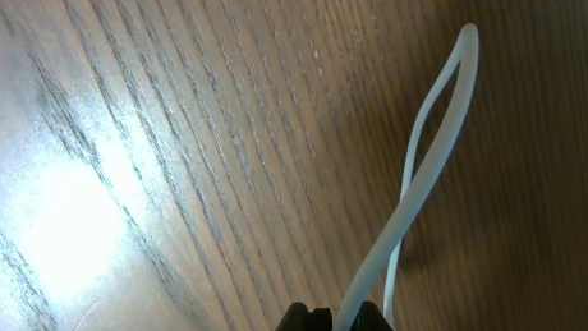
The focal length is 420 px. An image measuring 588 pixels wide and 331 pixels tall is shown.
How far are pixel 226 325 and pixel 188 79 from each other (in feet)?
0.31

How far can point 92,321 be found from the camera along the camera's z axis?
16.0 centimetres

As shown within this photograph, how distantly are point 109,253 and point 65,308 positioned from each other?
2.8cm

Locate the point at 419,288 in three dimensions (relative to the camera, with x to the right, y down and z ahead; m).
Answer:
(0.052, 0.050, 0.165)

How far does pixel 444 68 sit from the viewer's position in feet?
0.47

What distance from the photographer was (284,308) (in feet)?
0.54

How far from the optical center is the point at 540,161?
0.15 meters

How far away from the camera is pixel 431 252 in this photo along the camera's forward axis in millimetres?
161

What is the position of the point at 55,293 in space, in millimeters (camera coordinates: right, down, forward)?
(-87, 47, 157)

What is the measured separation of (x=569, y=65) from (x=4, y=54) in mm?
191

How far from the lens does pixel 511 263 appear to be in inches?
6.46

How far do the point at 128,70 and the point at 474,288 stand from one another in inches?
6.10

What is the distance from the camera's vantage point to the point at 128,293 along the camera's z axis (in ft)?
0.52

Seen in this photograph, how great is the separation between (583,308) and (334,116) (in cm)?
14.3

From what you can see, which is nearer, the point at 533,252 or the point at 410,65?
the point at 410,65

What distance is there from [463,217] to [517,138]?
37mm

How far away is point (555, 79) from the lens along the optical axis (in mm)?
147

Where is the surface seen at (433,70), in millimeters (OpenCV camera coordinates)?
(50, -34, 144)

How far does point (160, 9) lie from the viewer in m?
0.14

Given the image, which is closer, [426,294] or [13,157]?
[13,157]
